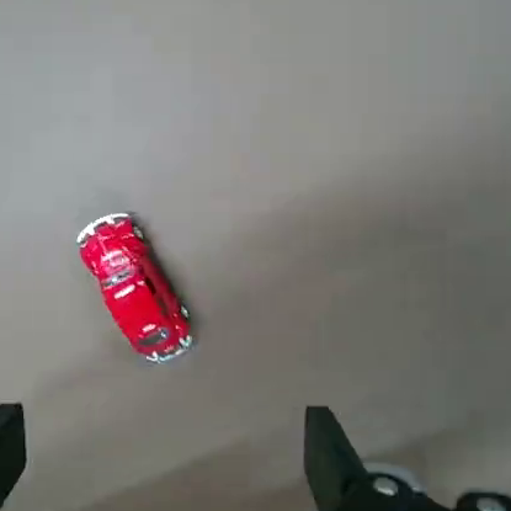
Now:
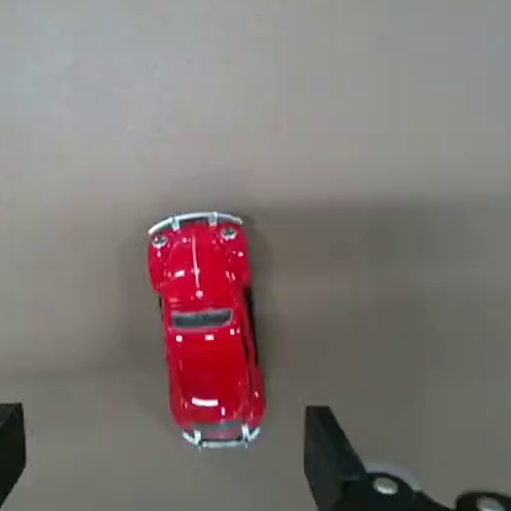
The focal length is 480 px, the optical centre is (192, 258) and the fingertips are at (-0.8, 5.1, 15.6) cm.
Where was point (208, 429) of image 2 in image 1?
[153, 346]
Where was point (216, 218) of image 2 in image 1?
[112, 218]
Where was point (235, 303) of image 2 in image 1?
[135, 262]
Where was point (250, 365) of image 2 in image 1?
[160, 295]
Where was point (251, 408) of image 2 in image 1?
[177, 324]
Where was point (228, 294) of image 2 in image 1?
[129, 258]
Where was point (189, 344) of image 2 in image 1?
[117, 295]
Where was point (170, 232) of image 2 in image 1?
[90, 236]
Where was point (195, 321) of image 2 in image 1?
[116, 280]
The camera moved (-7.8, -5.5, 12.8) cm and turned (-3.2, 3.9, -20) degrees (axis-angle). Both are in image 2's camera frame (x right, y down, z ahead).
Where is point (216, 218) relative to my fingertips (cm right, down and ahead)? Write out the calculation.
In image 1: (112, 218)
Lens distortion: small
With the camera's turn undone = (112, 218) rotated by (3.2, -3.9, 20) degrees = (102, 159)
Disparity in x = 102 - 216 = -114 px
Pixels from centre = 102 - 192 = -90 px
Depth = (focal length × move right - pixels from centre × move ahead) / disparity = (480 × (-7.8) - (-90) × 12.8) / (-114) = (-3744 - (-1152)) / (-114) = -2592 / (-114) = 22.7 cm
Right of the camera = (x - centre x) × depth / focal length = (216 - 192) × 22.7 / 480 = 1.1 cm
Down from the camera = (y - centre y) × depth / focal length = (218 - 258) × 22.7 / 480 = -1.9 cm
From the fingertips = (right, down, depth) - fingertips = (1.1, -1.9, 22.7) - (-0.8, 5.1, 15.6) = (1.9, -7.0, 7.1) cm
Between the fingers? no
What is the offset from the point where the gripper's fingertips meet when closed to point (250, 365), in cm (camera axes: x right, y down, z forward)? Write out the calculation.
In image 1: (160, 295)
Lens distortion: small
With the camera's turn undone = (160, 295) rotated by (3.2, -3.9, 20) degrees = (122, 250)
Disparity in x = 122 - 250 = -128 px
Pixels from centre = 122 - 192 = -70 px
Depth = (focal length × move right - pixels from centre × move ahead) / disparity = (480 × (-7.8) - (-70) × 12.8) / (-128) = (-3744 - (-896)) / (-128) = -2848 / (-128) = 22.2 cm
Right of the camera = (x - centre x) × depth / focal length = (250 - 192) × 22.2 / 480 = 2.7 cm
Down from the camera = (y - centre y) × depth / focal length = (365 - 258) × 22.2 / 480 = 4.9 cm
From the fingertips = (right, down, depth) - fingertips = (2.7, 4.9, 22.2) - (-0.8, 5.1, 15.6) = (3.5, -0.2, 6.6) cm
Between the fingers? no
